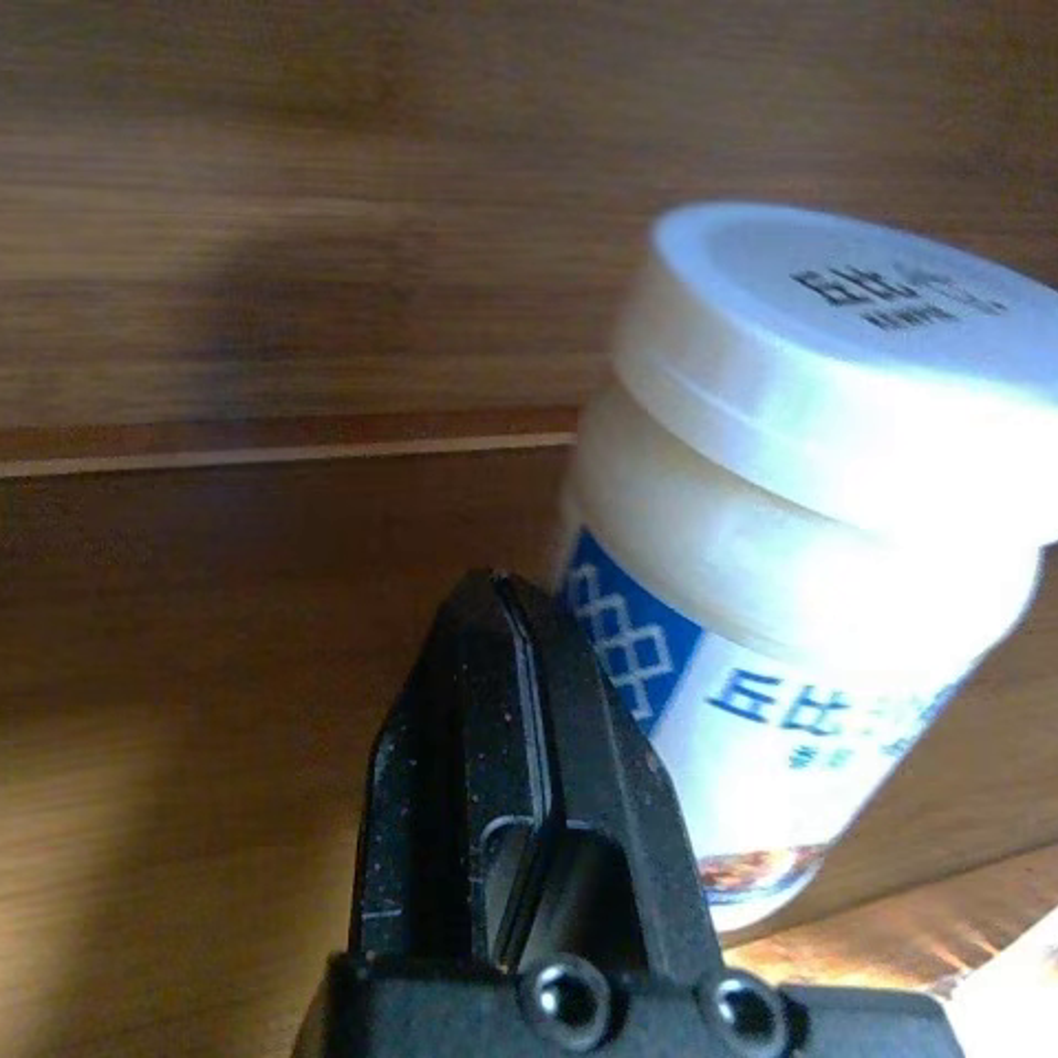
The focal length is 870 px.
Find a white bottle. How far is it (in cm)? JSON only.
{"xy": [840, 439], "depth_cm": 7.6}
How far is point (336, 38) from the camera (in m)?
0.178
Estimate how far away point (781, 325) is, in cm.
7.7
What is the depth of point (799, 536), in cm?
8.4
